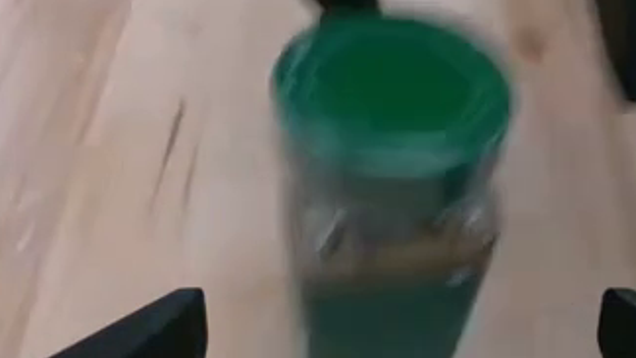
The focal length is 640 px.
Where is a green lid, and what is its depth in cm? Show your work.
Pixel: (393, 89)
Edges: (275, 95), (509, 95)
Size in pixels = 509 − 275 = 234 px
True size ≈ 4.3 cm
Distance = focal length × true size ÷ size in pixels = 640 × 4.3 ÷ 234 = 11.8 cm
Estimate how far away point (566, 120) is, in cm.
26.5
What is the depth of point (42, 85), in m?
0.27
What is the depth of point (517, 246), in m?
0.23
